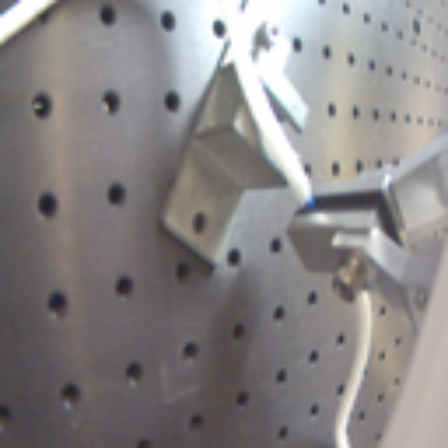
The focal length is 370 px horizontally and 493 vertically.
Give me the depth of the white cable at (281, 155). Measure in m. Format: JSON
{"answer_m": 0.122}
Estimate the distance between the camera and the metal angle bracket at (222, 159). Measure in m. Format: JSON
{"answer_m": 0.140}
